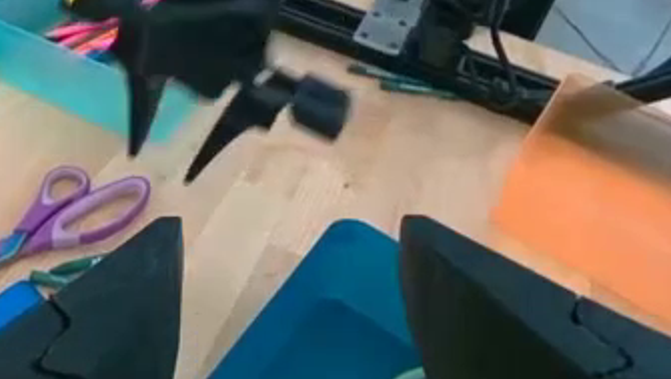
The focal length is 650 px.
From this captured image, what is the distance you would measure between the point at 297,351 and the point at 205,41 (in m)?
0.209

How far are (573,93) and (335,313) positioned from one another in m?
0.343

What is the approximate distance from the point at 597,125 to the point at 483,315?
0.619 metres

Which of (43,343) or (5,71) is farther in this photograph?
(5,71)

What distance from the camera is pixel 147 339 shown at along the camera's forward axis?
77 millimetres

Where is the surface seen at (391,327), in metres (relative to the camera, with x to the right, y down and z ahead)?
(0.035, 0.090, 0.447)

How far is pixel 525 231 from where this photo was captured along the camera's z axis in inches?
21.42

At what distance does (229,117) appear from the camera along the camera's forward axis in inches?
14.81

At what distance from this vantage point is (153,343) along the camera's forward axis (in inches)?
3.19

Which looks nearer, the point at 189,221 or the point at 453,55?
the point at 189,221

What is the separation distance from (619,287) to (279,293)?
289mm

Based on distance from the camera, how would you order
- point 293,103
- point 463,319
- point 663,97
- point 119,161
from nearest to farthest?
1. point 463,319
2. point 293,103
3. point 119,161
4. point 663,97

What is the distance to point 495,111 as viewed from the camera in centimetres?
67.9

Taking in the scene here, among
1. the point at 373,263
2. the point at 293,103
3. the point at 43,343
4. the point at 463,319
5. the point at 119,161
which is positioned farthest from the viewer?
the point at 119,161

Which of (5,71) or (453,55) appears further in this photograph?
(453,55)

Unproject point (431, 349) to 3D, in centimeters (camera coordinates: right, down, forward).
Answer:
(1.3, 2.3, 9.8)

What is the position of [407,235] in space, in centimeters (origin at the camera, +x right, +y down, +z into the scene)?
(1.1, 0.7, 10.8)

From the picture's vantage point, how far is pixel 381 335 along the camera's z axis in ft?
1.458

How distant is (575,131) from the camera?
25.94 inches

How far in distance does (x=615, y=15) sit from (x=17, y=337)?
3.025m

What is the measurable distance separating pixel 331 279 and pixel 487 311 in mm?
369

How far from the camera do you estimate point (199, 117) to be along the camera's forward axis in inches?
21.85

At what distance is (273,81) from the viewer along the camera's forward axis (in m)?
0.373
